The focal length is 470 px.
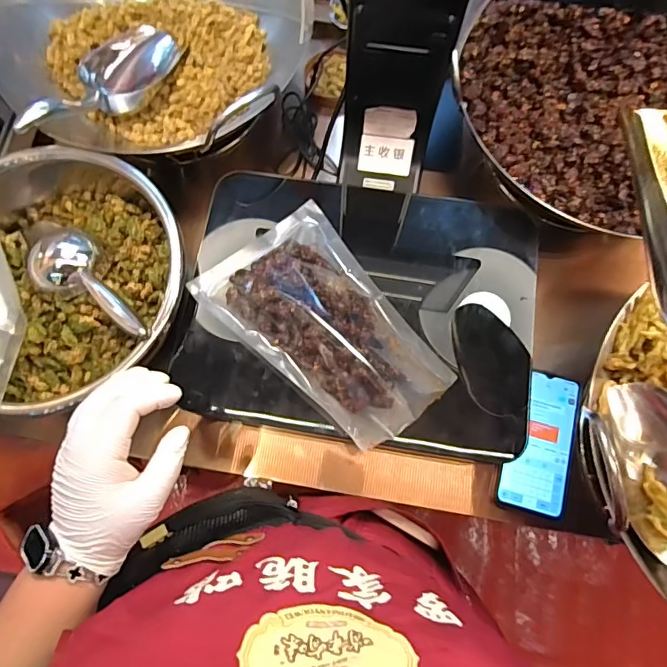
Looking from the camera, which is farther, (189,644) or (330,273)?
(330,273)

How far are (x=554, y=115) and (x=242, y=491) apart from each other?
512mm

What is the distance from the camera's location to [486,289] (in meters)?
0.891

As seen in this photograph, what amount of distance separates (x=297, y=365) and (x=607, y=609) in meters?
1.071

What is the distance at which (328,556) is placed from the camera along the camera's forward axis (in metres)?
0.328

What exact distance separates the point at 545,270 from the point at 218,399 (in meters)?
0.488

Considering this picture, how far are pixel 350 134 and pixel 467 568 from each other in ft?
3.580

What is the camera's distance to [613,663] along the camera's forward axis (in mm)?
1027

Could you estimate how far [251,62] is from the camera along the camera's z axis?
589 millimetres

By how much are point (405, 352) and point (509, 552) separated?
3.120ft

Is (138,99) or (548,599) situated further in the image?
(548,599)

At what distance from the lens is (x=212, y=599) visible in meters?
0.273

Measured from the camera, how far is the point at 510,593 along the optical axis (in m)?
1.133

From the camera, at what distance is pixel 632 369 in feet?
1.531

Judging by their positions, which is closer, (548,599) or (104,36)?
(104,36)

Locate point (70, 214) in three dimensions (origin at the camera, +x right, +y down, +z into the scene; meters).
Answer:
(-0.312, -0.141, 0.553)

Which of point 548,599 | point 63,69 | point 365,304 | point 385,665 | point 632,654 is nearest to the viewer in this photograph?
point 385,665

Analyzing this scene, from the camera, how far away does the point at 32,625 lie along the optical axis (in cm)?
30.9

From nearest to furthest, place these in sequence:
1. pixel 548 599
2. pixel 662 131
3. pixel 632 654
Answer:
1. pixel 662 131
2. pixel 632 654
3. pixel 548 599

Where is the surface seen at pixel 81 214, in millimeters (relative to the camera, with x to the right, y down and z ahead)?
(-297, -139, 550)

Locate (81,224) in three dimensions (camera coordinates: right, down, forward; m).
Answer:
(-0.296, -0.128, 0.547)

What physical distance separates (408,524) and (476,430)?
112 mm

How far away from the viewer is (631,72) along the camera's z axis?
0.511 meters
